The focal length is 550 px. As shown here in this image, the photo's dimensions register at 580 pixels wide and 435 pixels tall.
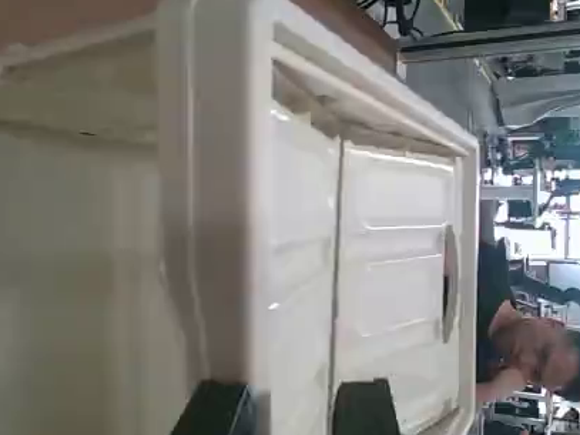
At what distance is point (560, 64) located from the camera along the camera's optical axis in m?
6.350

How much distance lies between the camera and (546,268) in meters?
6.125

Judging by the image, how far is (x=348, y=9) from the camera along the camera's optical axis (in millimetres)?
839

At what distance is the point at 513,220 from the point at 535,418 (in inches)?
99.10

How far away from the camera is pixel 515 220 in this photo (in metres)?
6.275

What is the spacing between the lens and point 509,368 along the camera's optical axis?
1372mm

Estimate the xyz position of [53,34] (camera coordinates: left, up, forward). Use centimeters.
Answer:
(15.8, 12.3, 38.5)

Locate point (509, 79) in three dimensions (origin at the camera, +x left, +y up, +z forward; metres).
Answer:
(-2.658, 1.676, 6.515)

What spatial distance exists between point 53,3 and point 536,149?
691.8 centimetres

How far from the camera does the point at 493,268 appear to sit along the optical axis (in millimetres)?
1495

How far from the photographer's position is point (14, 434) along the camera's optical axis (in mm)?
341

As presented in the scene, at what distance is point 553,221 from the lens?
6.108 meters

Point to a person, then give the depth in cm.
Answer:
(543, 354), 132.5 cm

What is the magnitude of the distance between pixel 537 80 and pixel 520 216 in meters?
1.660
